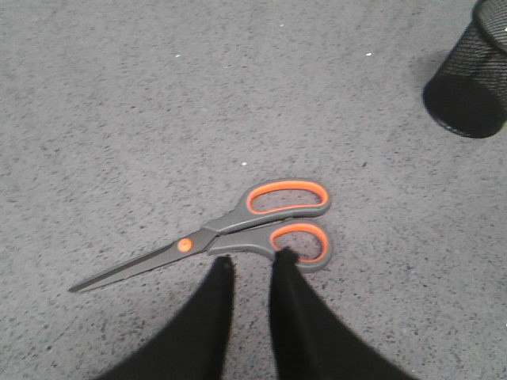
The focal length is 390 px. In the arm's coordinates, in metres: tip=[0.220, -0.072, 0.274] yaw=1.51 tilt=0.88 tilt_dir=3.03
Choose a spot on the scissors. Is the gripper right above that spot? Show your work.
Scissors: at (247, 229)
Going straight down, the gripper lands at: (227, 349)
Error right in the picture ≈ 0.011 m
Error up in the picture ≈ 0.086 m
Picture right, in the arm's axes = (cos(yaw), sin(yaw)) = (cos(1.51), sin(1.51)) = (0.061, 0.998)
Picture up, in the arm's axes = (-sin(yaw), cos(yaw)) = (-0.998, 0.061)
Move = error right × picture right + error up × picture up = 0.011 × (0.061, 0.998) + 0.086 × (-0.998, 0.061) = (-0.085, 0.016) m
Target = tip + move = (0.220, -0.072) + (-0.085, 0.016) = (0.135, -0.056) m
Distance to move = √((-0.085)² + 0.016²) = 0.086 m
Lined up (within 0.02 m)? 0.086 ≥ 0.02, so no
